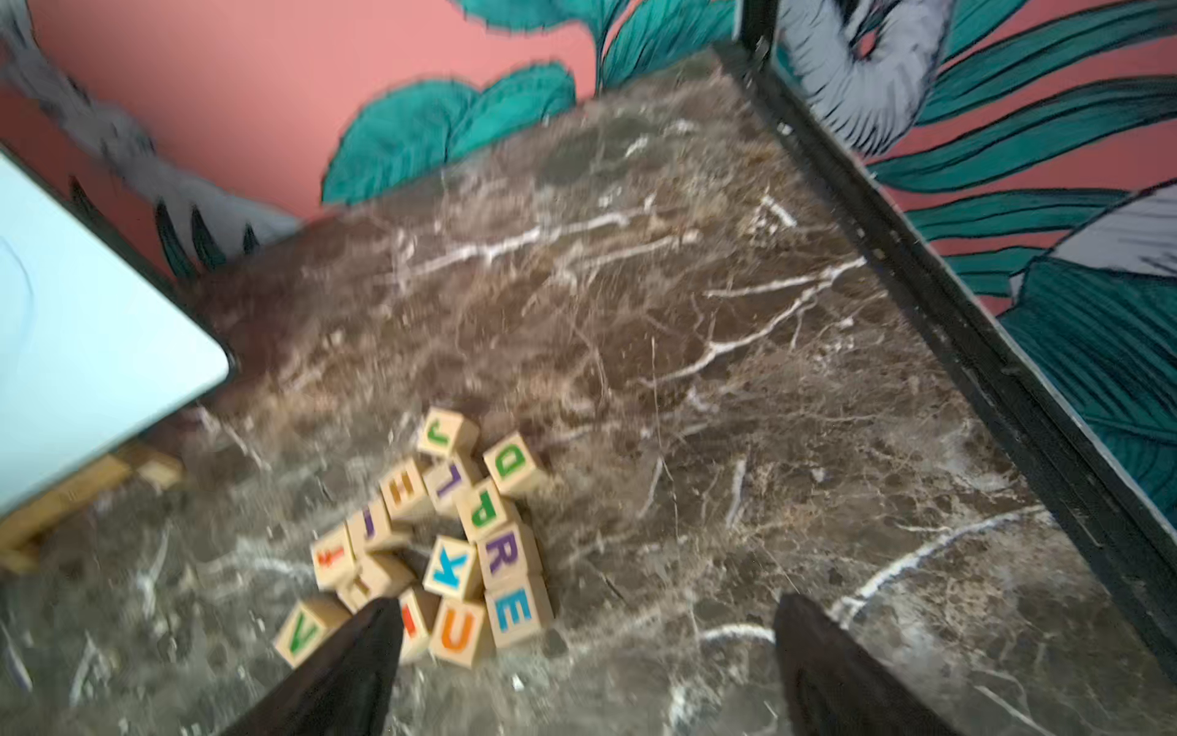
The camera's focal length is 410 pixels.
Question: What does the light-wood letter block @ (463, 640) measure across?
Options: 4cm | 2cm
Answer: 4cm

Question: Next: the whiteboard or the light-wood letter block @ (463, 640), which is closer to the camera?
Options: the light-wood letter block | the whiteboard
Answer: the light-wood letter block

